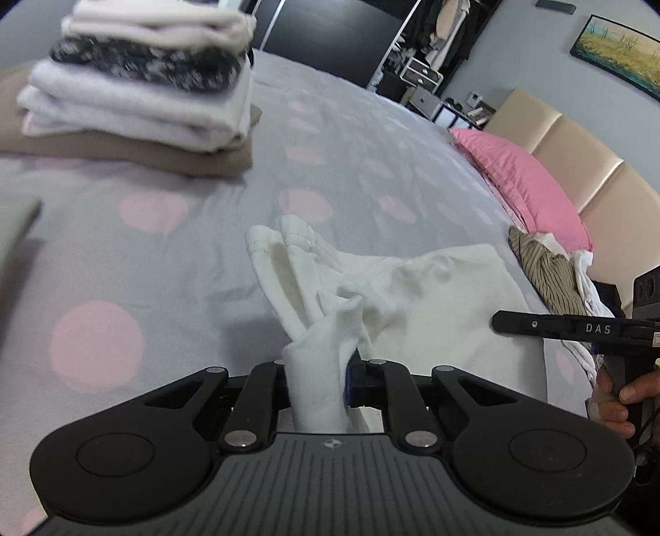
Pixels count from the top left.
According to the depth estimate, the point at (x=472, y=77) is 1876 millimeters from the camera.
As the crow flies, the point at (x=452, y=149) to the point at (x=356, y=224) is 1043 millimeters.
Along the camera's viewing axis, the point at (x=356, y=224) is 399 millimeters out.
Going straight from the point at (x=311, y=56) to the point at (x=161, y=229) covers 2269 millimeters.
